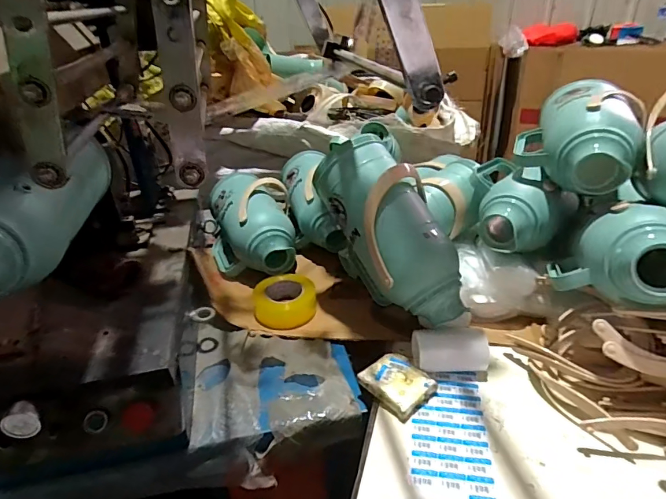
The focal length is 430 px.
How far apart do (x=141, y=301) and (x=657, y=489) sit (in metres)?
0.766

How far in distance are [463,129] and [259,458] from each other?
1.476 m

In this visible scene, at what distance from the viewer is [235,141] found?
1.294m

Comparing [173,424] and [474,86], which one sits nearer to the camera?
[173,424]

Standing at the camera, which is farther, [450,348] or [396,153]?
[396,153]

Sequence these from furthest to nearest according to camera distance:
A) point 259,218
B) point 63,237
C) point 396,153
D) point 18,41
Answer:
1. point 396,153
2. point 259,218
3. point 63,237
4. point 18,41

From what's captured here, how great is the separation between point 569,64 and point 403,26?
2227 millimetres

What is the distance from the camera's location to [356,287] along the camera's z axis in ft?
3.075

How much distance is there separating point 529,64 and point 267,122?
5.343 ft

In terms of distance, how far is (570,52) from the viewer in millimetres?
2094

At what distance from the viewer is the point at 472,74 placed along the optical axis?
2.264 metres

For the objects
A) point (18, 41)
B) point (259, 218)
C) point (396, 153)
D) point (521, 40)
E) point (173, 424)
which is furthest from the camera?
point (521, 40)

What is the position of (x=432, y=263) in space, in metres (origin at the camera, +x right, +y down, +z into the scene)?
(0.163, 0.022, 0.710)

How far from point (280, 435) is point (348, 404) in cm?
11.6

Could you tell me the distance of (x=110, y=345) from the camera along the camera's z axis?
0.598 metres

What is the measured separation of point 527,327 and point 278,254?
1.684 feet

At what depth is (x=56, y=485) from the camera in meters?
0.616

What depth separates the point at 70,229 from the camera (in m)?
0.535

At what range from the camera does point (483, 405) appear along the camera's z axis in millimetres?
668

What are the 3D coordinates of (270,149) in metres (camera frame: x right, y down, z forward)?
(-0.191, -0.308, 1.324)

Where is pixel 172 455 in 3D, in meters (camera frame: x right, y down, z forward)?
(-0.237, 0.306, 0.637)

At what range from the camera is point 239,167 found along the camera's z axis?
4.431 feet

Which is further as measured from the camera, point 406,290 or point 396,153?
point 396,153
